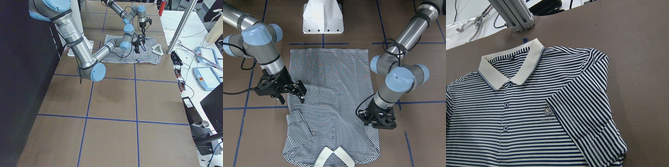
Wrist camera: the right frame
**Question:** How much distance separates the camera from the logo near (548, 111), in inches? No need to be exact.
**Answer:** 13

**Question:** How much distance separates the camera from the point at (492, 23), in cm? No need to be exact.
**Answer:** 69

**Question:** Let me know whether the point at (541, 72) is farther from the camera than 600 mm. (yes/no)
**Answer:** No.

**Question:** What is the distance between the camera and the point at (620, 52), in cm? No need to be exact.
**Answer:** 33

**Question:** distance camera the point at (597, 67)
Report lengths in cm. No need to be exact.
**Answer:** 32

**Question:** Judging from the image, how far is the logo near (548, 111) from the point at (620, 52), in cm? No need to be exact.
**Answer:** 19

